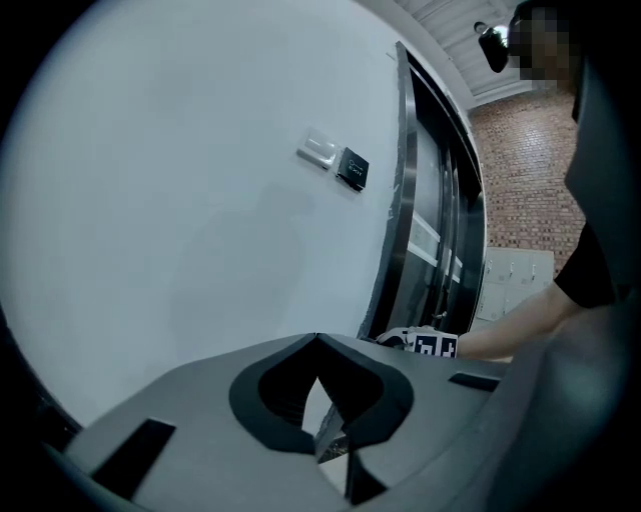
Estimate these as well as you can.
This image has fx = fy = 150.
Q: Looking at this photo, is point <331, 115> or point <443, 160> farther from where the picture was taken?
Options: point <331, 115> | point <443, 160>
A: point <443, 160>
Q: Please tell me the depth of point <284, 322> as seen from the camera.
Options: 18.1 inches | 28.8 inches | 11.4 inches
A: 11.4 inches
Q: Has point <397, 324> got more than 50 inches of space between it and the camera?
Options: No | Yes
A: No
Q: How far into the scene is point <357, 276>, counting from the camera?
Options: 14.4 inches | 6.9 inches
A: 14.4 inches
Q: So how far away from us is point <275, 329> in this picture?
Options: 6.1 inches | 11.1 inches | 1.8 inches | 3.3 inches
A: 11.1 inches
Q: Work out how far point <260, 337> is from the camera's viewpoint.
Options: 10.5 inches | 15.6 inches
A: 10.5 inches
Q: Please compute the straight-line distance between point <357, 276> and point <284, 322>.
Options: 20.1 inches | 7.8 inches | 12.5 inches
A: 7.8 inches
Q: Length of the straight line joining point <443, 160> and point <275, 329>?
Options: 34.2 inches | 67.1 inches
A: 67.1 inches
